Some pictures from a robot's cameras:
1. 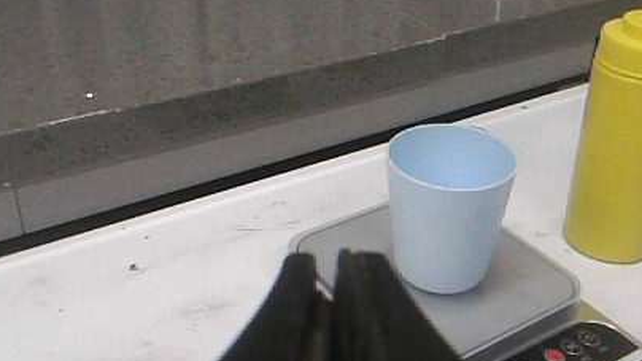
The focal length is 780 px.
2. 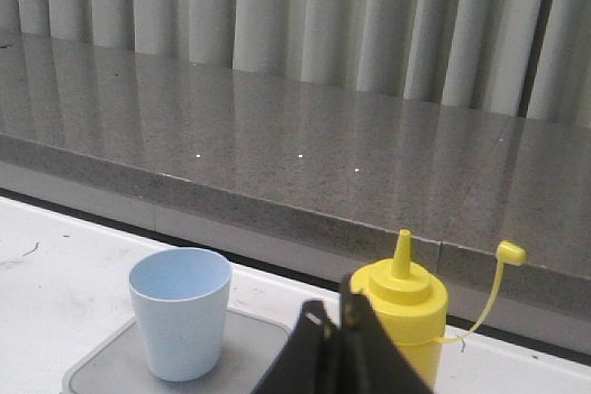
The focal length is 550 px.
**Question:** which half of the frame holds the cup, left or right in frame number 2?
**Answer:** Left.

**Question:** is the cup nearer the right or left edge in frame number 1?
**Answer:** Right.

